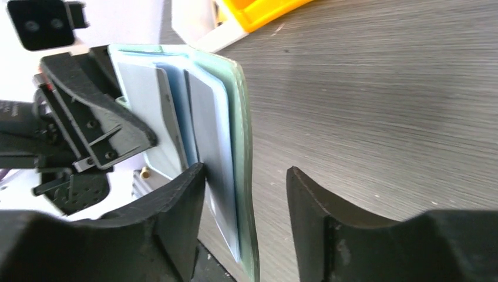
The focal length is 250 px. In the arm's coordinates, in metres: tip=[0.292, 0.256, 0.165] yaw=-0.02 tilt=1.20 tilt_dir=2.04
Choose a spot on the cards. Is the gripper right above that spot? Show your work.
Cards: pixel (208, 130)
Where the gripper would land: (365, 168)
Offset right in the picture ≈ 0.010 m (measured in the arm's xy plane; from this camera angle, the point appears left of the landing spot)
Offset up in the picture ≈ 0.020 m
Picture right, in the arm's axes = (cos(yaw), sin(yaw)) = (cos(-0.02), sin(-0.02)) = (1.000, -0.020)
Picture up, in the arm's axes = (-sin(yaw), cos(yaw)) = (0.020, 1.000)
Move = offset right × picture right + offset up × picture up = 0.010 × (1.000, -0.020) + 0.020 × (0.020, 1.000) = (0.010, 0.020) m
Target = tip + move = (0.292, 0.256) + (0.010, 0.020) = (0.302, 0.276) m
Distance to move = √(0.010² + 0.020²) = 0.022 m
Lined up (within 0.02 m)? 0.022 ≥ 0.02, so no
